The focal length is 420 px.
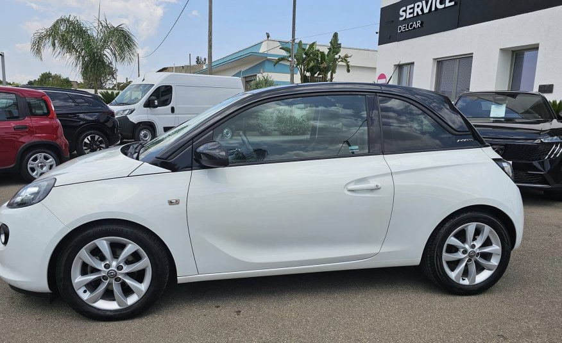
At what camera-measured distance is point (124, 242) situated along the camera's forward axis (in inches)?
111

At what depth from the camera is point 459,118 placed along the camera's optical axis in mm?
3469

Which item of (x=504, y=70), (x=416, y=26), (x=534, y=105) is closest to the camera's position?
(x=534, y=105)

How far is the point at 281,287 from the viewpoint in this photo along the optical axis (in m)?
3.47

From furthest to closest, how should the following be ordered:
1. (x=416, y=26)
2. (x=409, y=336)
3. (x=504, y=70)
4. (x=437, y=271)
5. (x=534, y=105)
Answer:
(x=416, y=26) > (x=504, y=70) > (x=534, y=105) > (x=437, y=271) > (x=409, y=336)

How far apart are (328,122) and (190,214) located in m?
1.24

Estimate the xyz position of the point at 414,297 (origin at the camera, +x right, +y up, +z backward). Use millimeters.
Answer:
(1054, -996, -3295)

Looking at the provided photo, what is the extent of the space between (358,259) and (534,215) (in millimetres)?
3951

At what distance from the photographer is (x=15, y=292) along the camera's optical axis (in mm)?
3277

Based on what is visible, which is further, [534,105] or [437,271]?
[534,105]

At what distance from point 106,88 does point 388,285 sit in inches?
1051

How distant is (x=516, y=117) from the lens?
721 centimetres

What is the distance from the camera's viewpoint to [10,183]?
762 centimetres

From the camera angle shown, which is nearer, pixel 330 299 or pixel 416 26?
pixel 330 299

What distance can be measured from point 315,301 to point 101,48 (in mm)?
20292

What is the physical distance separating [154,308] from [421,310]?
6.46ft

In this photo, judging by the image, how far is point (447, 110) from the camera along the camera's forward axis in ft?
11.3

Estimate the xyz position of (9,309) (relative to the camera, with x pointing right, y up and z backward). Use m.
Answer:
(-1.97, -1.01, -3.04)

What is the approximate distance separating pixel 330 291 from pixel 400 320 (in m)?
0.63

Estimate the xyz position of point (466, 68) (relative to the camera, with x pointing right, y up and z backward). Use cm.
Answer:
(669, 372, -1505)

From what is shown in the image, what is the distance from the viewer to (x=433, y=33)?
1628 centimetres

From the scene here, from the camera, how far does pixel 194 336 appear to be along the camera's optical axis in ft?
8.94

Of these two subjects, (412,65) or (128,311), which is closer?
(128,311)
